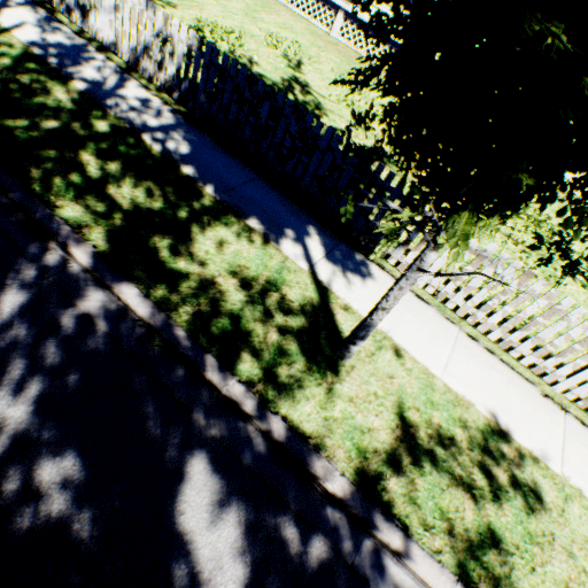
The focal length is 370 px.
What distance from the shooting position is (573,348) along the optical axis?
16.8 feet

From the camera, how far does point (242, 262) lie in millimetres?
4770

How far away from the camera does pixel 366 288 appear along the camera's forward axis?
5366mm

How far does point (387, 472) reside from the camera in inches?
146

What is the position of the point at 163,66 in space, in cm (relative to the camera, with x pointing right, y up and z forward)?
(-236, 413, 656)

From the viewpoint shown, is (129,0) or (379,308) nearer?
(379,308)

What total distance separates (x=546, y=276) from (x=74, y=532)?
888 cm

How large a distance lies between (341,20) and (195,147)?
38.3ft

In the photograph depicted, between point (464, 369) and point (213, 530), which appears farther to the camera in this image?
point (464, 369)

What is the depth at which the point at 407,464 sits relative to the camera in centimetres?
384

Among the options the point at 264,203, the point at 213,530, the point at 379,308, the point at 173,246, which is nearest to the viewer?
the point at 213,530

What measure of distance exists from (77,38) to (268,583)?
8995mm

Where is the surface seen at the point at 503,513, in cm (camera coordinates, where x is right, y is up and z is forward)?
(219, -229, 389)

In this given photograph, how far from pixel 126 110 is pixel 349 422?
19.2 feet

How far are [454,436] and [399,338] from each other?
133 cm

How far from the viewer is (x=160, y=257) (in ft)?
14.2

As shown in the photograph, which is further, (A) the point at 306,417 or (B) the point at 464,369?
(B) the point at 464,369

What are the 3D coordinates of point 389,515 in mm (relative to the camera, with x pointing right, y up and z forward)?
(888, -2047, 3452)

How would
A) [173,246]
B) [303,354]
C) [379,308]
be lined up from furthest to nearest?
[173,246], [303,354], [379,308]

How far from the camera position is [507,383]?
5.20 m

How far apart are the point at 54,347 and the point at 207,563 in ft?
7.43

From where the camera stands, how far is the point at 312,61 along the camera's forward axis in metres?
11.5

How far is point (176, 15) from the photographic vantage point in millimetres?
9698
